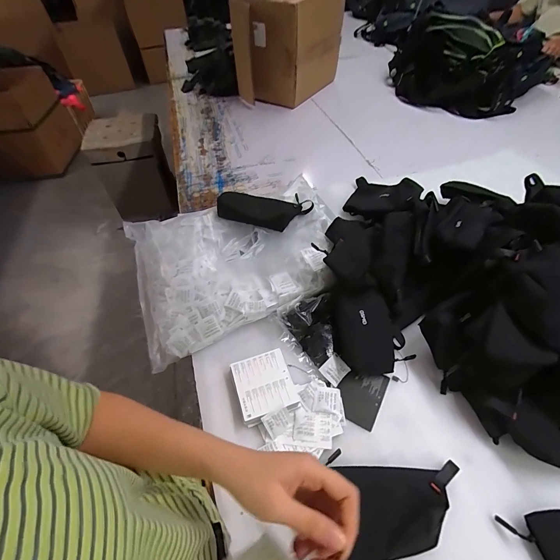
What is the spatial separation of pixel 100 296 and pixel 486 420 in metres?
1.773

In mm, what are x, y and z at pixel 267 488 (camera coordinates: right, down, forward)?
(-11, 178, 263)

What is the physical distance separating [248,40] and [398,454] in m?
1.666

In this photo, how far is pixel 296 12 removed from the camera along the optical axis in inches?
42.37

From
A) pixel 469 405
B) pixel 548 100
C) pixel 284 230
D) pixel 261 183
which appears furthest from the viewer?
pixel 548 100

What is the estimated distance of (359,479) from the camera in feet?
1.376

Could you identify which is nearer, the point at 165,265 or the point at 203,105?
the point at 165,265

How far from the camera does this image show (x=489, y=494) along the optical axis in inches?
16.43

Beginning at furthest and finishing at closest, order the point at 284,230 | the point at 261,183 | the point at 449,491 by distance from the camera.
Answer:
the point at 261,183 → the point at 284,230 → the point at 449,491

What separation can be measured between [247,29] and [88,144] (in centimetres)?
122.8

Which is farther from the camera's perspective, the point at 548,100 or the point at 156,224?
the point at 548,100

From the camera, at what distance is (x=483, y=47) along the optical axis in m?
1.204

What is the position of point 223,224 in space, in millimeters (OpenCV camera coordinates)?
(-130, -129, 710)

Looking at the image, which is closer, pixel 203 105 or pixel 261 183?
pixel 261 183

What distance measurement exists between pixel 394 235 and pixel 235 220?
35.0 centimetres

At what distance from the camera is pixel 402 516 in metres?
0.389

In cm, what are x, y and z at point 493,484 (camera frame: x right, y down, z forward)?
(29.5, 28.3, 42.4)

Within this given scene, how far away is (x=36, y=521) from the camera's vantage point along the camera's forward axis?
183mm

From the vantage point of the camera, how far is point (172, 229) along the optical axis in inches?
26.95

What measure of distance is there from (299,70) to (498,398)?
1.370 meters

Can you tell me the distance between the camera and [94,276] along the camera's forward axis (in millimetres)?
1771

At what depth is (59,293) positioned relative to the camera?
1721 millimetres

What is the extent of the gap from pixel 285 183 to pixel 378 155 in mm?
744
